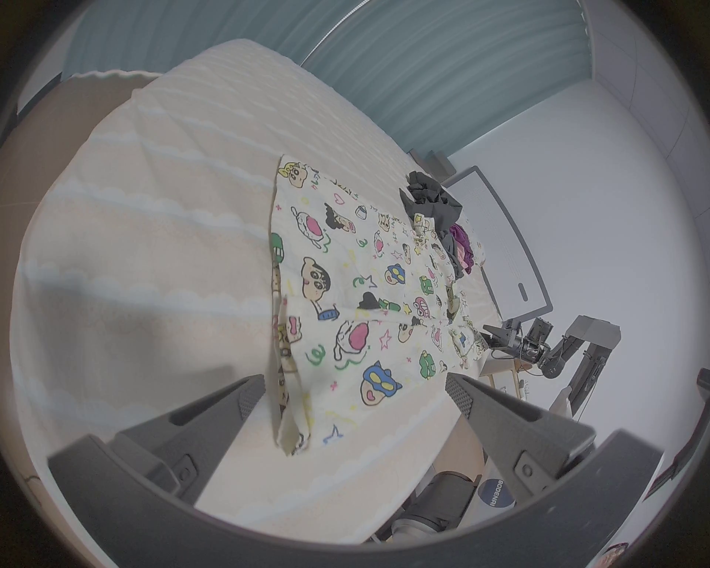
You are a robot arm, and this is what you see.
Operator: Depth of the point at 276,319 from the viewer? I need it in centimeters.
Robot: Somewhere near 15.3 centimeters.
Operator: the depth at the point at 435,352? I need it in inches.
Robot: The depth is 12.0 inches.
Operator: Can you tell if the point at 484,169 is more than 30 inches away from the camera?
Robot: Yes
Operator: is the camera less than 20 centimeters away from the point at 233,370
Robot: Yes
